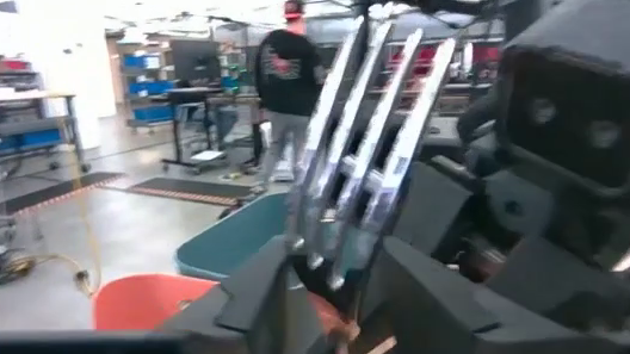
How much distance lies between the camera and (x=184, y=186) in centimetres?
390.6

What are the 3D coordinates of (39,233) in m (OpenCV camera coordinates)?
(-2.083, 0.425, 2.815)

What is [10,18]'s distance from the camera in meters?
4.322

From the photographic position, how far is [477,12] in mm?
1076

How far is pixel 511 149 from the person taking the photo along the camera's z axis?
0.141 metres

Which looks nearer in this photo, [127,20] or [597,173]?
[597,173]

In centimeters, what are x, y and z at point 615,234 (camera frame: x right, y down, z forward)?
(9.9, 1.9, 12.9)

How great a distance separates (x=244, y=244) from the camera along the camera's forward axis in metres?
0.556

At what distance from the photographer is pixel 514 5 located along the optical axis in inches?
15.50

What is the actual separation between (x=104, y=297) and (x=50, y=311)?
2.028 metres

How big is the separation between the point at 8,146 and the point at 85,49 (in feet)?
6.154

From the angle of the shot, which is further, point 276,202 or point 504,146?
point 276,202

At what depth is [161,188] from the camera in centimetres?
383.4

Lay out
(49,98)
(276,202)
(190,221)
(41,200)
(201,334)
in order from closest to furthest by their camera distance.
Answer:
(201,334), (276,202), (190,221), (41,200), (49,98)

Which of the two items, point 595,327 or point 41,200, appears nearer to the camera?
point 595,327

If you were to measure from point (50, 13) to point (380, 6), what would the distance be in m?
5.126

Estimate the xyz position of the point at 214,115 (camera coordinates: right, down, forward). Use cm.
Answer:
(-130.5, -79.8, 496.0)

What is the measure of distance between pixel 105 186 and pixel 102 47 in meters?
2.235

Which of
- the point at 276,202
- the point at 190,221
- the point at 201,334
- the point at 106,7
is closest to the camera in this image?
the point at 201,334

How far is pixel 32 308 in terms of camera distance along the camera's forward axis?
6.321ft

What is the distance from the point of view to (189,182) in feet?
13.243

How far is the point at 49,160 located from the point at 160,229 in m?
2.652

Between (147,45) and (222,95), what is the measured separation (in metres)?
1.608
